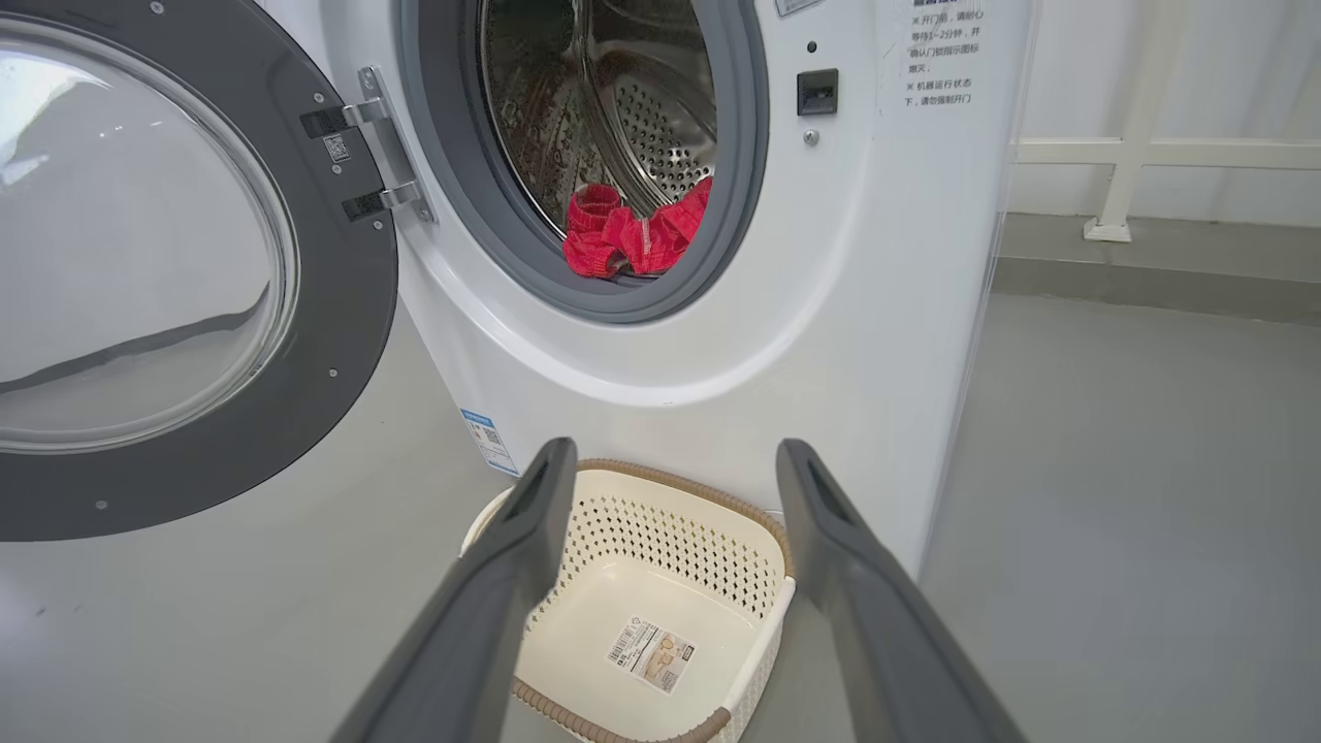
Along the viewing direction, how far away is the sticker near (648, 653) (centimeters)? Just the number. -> 50.4
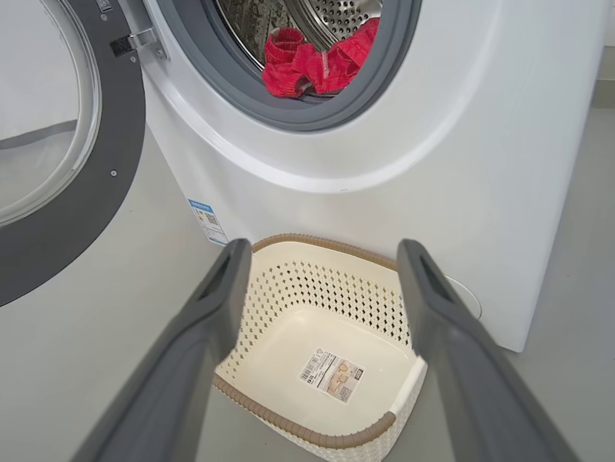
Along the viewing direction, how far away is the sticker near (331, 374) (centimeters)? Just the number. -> 50.5
